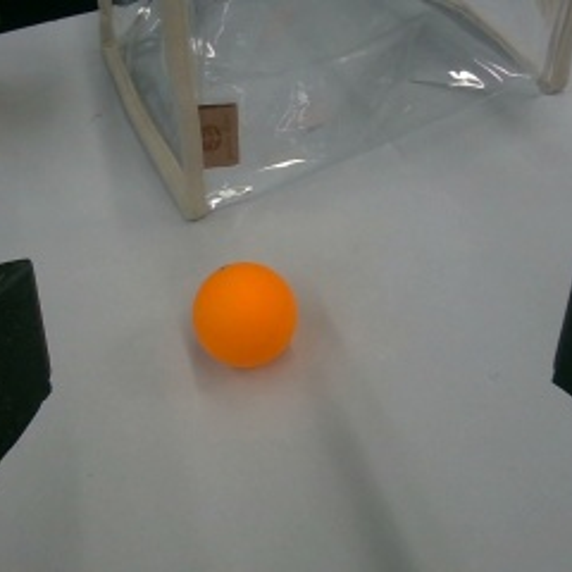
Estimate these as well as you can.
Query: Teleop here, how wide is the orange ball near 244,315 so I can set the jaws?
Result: 0.04 meters
